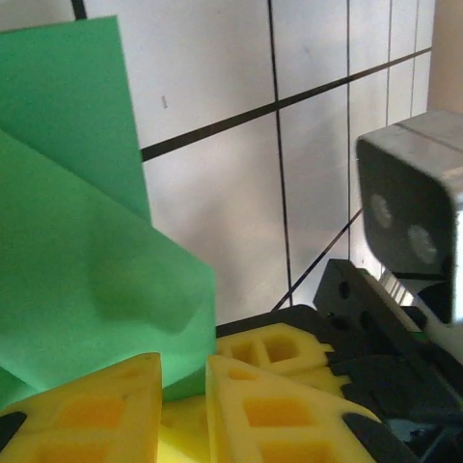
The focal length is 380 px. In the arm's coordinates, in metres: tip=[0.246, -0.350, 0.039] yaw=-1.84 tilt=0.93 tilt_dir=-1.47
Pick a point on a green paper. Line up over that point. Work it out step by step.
Green paper: pixel (18, 259)
Where the gripper would land: (103, 339)
Offset right in the image ≈ -0.029 m
Offset up in the image ≈ 0.031 m
Image right, in the arm's axes = (cos(yaw), sin(yaw)) = (cos(-1.84), sin(-1.84)) = (-0.266, -0.964)
Image up, in the arm's axes = (-sin(yaw), cos(yaw)) = (0.964, -0.266)
Move = offset right · image right + offset up · image up = -0.029 · (-0.266, -0.964) + 0.031 · (0.964, -0.266) = (0.038, 0.020) m
Target = tip + move = (0.246, -0.350) + (0.038, 0.020) = (0.284, -0.330) m
Distance to move = √(0.038² + 0.020²) = 0.043 m
Lined up before the move (within 0.02 m)? 0.043 ≥ 0.02, so no
